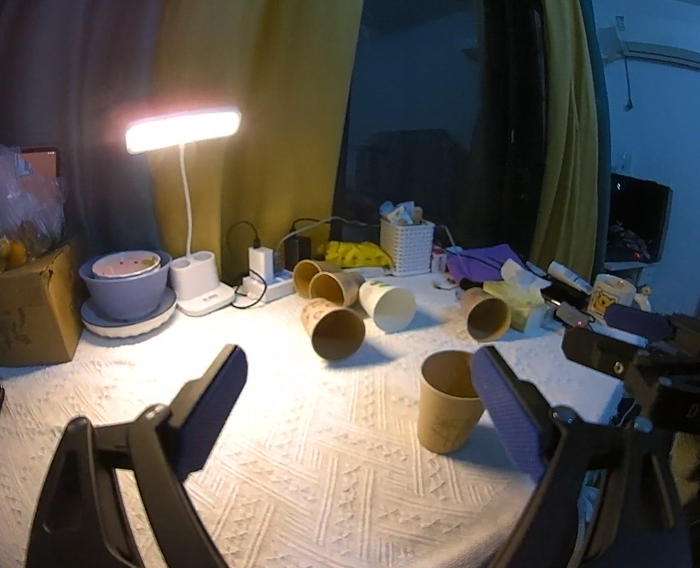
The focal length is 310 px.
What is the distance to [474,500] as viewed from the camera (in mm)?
196

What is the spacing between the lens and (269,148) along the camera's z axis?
1.694 feet

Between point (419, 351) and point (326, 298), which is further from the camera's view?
point (326, 298)

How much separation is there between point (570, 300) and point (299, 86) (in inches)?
26.47

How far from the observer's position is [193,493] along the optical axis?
18.4 centimetres

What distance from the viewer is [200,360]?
354mm

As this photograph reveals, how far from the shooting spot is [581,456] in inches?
2.04

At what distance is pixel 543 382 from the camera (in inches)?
13.11

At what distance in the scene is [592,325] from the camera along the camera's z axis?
436mm

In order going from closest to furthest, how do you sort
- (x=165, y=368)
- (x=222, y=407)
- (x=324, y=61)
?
(x=222, y=407), (x=165, y=368), (x=324, y=61)

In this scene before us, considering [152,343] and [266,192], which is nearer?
[152,343]

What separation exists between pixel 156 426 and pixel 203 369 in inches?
12.14

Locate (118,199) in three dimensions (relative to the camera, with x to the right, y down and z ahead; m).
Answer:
(-0.391, -0.136, 0.401)

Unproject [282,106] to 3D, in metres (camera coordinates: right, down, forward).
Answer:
(-0.124, -0.318, 0.486)

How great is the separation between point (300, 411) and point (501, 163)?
4.006ft

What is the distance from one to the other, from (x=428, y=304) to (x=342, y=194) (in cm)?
30.5

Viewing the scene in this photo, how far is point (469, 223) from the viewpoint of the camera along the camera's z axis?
120.3cm

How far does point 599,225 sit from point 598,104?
19.95 inches

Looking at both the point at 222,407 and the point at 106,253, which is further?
the point at 106,253

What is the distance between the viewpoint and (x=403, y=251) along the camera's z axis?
2.162ft

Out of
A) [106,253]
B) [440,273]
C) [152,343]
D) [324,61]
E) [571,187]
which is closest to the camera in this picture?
[152,343]

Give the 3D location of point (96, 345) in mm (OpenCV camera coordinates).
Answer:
(-358, 92, 325)

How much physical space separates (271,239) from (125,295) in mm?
302
